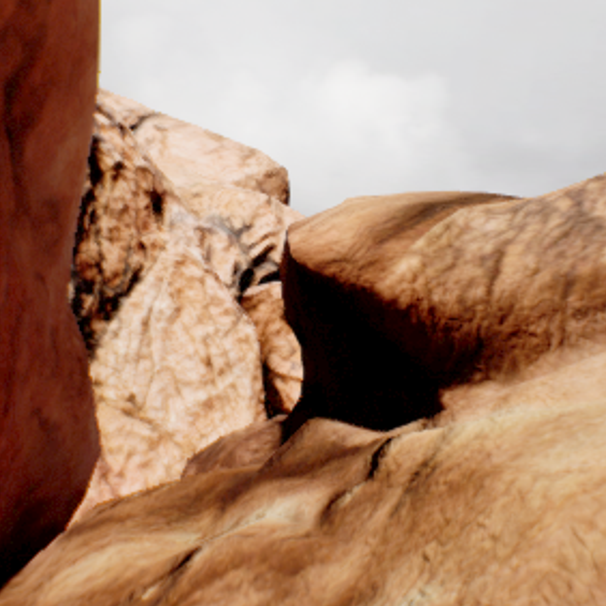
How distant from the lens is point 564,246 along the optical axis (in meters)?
5.13

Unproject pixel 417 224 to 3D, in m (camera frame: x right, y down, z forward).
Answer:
(0.94, -0.66, 5.55)

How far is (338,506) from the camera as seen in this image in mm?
4850

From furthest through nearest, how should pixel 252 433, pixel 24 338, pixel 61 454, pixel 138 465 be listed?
pixel 138 465 > pixel 252 433 > pixel 61 454 > pixel 24 338

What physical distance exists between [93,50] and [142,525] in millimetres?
4765

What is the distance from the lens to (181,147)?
72.7 m

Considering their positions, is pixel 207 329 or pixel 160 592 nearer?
pixel 160 592

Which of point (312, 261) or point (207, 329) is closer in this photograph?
point (312, 261)

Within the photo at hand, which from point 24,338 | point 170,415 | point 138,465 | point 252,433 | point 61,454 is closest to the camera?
point 24,338

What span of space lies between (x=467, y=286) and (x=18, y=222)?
12.3ft

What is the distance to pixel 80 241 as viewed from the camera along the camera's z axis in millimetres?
28655

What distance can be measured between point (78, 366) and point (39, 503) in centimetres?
169

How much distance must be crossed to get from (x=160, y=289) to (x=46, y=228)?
25.7 m

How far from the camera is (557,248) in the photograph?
203 inches

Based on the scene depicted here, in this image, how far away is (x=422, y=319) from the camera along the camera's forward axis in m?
5.29

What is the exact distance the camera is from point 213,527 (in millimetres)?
5484

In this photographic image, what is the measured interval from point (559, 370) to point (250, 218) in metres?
35.8

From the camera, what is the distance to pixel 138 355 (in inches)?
1205

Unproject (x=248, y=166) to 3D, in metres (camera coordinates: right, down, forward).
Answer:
(-5.75, -14.80, 72.07)

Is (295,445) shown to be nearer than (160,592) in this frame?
No

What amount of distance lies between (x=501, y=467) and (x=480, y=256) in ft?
6.05

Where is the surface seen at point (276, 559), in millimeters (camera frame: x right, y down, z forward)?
(-161, 1577, 4476)

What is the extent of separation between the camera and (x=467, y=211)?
5632mm
